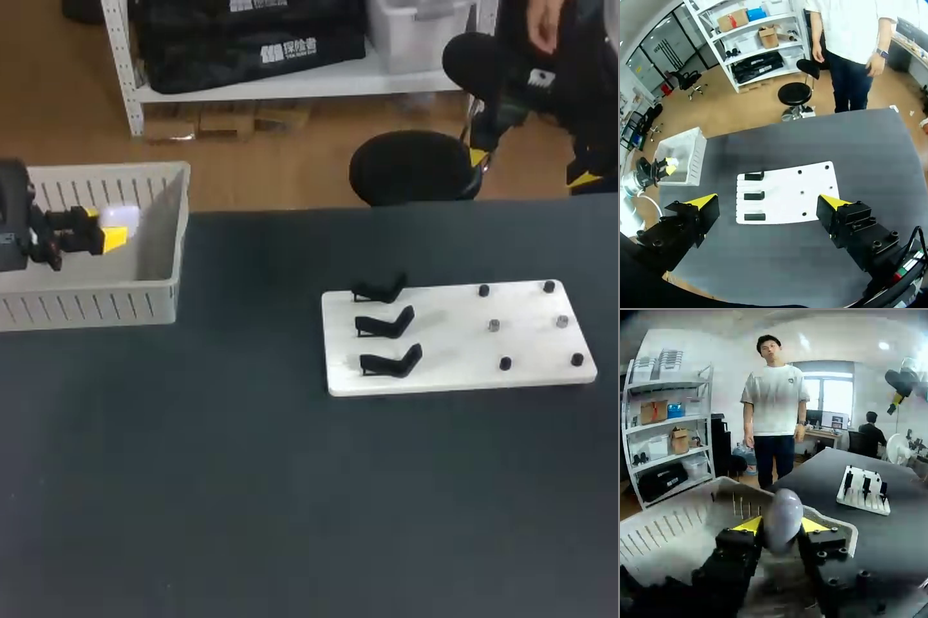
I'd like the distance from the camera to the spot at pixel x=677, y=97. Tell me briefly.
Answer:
The spot at pixel x=677, y=97 appears at a camera distance of 9.1 feet.
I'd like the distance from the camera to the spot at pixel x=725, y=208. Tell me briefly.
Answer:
The spot at pixel x=725, y=208 appears at a camera distance of 1.3 feet.
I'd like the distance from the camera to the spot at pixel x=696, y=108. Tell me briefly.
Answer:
The spot at pixel x=696, y=108 appears at a camera distance of 7.0 feet.
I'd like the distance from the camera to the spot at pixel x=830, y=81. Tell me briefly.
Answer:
The spot at pixel x=830, y=81 appears at a camera distance of 5.2 feet.
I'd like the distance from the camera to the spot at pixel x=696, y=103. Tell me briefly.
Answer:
The spot at pixel x=696, y=103 appears at a camera distance of 7.3 feet.
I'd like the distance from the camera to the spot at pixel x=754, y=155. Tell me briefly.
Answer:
The spot at pixel x=754, y=155 appears at a camera distance of 1.5 feet.
